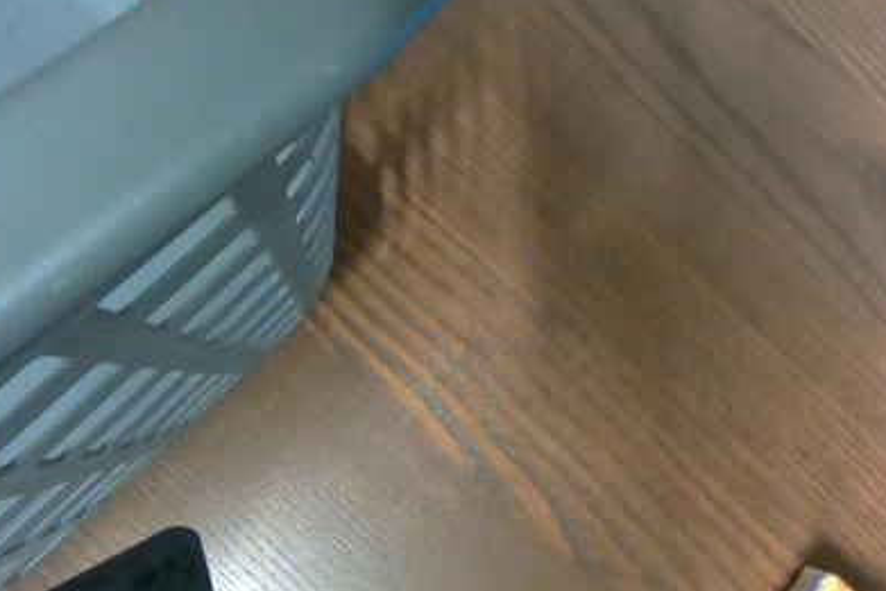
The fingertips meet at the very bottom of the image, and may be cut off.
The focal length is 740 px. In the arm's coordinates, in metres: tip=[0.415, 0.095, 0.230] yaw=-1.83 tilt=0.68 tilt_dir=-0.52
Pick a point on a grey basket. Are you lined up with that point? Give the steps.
Grey basket: at (80, 218)
Going straight down, the gripper lands at: (442, 491)
Offset right in the picture ≈ -0.054 m
Offset up in the picture ≈ 0.039 m
Picture right, in the arm's axes = (cos(yaw), sin(yaw)) = (cos(-1.83), sin(-1.83)) = (-0.256, -0.967)
Picture up, in the arm's axes = (-sin(yaw), cos(yaw)) = (0.967, -0.256)
Move = offset right * picture right + offset up * picture up = -0.054 * (-0.256, -0.967) + 0.039 * (0.967, -0.256) = (0.052, 0.042) m
Goal = tip + move = (0.415, 0.095) + (0.052, 0.042) = (0.467, 0.137) m
Distance to move = sqrt(0.052^2 + 0.042^2) = 0.067 m
Lined up (within 0.02 m)? 0.067 >= 0.02, so no
